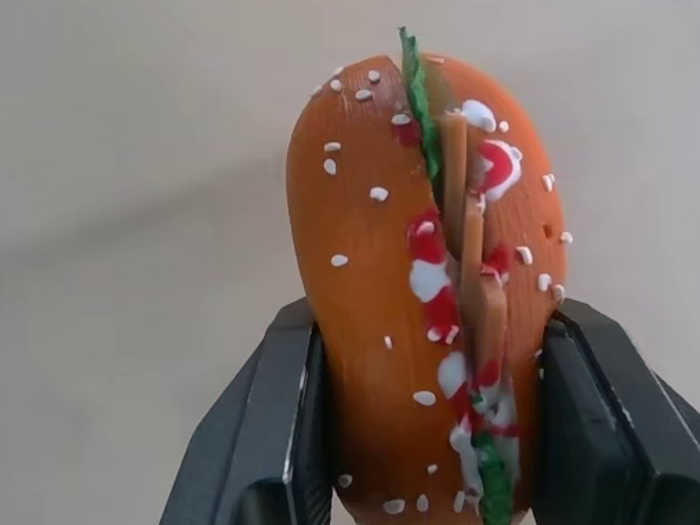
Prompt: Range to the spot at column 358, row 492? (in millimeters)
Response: 72 millimeters.

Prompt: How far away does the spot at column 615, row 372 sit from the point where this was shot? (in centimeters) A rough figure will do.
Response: 6 centimeters.

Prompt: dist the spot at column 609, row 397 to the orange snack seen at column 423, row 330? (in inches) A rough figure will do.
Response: 1 inch.

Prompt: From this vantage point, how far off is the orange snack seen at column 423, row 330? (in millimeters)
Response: 66 millimeters.

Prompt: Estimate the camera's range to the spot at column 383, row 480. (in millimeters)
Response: 70 millimeters.

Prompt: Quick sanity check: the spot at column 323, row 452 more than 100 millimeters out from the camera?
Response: No.

